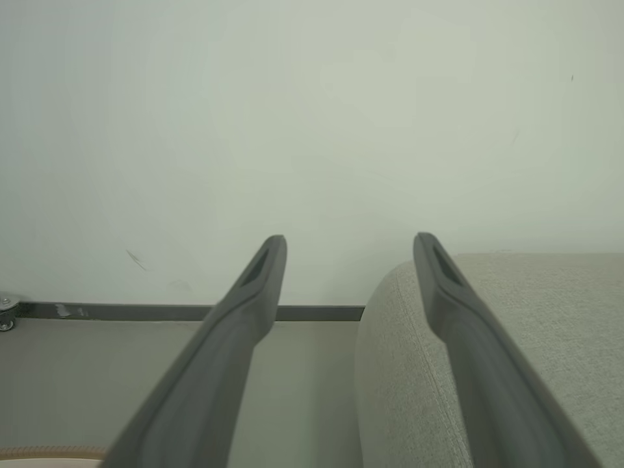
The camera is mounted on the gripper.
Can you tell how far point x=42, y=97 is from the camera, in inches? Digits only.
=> 23.5
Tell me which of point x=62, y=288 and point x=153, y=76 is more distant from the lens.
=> point x=62, y=288
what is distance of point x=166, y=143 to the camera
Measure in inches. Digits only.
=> 24.5
